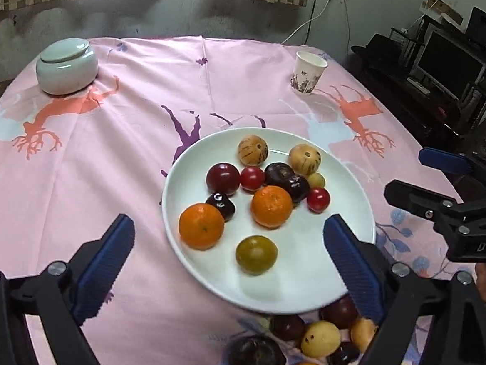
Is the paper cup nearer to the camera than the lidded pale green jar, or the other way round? Going with the lidded pale green jar.
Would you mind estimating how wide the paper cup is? The paper cup: about 6 centimetres.
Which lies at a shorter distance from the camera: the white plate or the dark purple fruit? That would be the white plate.
